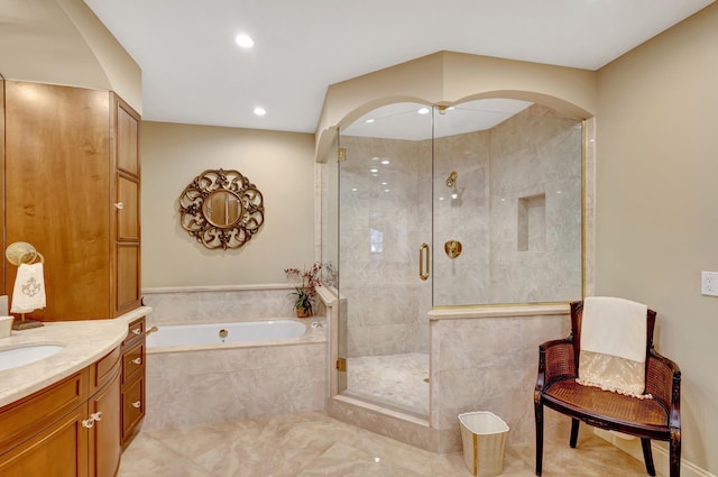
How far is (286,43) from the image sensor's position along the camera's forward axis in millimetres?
2145

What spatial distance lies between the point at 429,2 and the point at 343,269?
2.28 m

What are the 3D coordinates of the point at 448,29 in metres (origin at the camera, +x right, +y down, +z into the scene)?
(0.52, -1.23, 1.98)

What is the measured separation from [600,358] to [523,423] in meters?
0.69

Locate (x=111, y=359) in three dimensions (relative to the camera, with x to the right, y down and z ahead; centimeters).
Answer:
(-120, 59, 164)

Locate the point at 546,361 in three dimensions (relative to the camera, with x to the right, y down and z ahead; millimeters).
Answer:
(1188, 780, 2129)

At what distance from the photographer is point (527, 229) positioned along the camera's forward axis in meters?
3.05

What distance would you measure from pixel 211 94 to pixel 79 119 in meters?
1.21

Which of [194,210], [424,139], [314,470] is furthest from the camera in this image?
[194,210]

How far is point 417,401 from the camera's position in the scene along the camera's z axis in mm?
2521

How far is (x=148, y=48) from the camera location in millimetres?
2205

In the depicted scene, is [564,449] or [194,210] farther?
[194,210]

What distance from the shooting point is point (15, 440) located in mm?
1023

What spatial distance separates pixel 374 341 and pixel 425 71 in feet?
8.50

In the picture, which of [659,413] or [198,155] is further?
[198,155]

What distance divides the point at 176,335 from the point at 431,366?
258 centimetres

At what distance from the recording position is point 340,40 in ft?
6.91

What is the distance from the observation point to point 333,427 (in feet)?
8.42

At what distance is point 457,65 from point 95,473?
290 cm

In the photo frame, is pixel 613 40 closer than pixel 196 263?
Yes

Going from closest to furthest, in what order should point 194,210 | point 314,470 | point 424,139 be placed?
point 314,470
point 424,139
point 194,210

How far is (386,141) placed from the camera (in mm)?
3371

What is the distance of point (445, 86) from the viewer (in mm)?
2199
